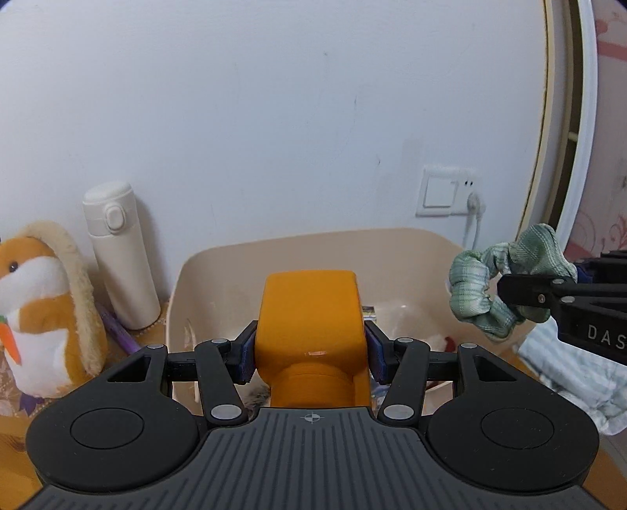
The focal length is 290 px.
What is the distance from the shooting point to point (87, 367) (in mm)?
192

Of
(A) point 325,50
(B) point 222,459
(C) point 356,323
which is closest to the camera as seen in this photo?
(B) point 222,459

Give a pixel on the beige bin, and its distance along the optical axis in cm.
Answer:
(392, 251), 34.9 cm

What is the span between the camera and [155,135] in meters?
0.286

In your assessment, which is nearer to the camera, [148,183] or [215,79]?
[215,79]

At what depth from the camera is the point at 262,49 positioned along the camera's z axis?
0.277 m

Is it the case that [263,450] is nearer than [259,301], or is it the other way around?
[263,450]

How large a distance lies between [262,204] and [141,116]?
0.195 m

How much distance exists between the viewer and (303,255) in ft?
1.030

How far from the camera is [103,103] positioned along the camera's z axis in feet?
0.784

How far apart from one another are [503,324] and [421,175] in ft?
1.133

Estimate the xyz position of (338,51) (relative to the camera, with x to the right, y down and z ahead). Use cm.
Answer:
(3.4, -26.3, 30.6)

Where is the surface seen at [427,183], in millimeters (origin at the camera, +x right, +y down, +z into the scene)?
(191, -124, 448)

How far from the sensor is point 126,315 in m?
0.304

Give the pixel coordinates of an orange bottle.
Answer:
(310, 314)

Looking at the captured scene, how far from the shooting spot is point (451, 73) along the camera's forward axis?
365 mm

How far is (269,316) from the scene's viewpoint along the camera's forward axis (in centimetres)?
12.2

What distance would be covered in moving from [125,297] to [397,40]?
49.3 cm

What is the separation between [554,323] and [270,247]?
43.8 cm
